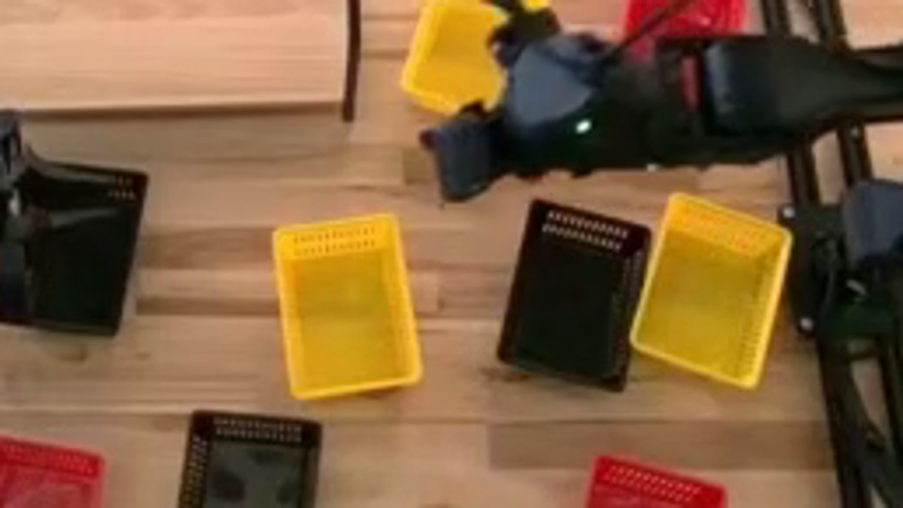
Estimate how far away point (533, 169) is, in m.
0.783
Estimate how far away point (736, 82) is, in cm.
67.6
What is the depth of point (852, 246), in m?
0.913
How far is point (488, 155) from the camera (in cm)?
75.3
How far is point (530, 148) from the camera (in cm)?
77.5
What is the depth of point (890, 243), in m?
0.884
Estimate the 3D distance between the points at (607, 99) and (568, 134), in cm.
9.5
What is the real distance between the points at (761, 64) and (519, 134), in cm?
17.0
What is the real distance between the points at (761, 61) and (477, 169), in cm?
19.0
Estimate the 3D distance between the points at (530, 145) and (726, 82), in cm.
14.6
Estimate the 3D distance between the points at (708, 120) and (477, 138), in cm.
14.8
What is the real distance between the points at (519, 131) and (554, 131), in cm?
2.8
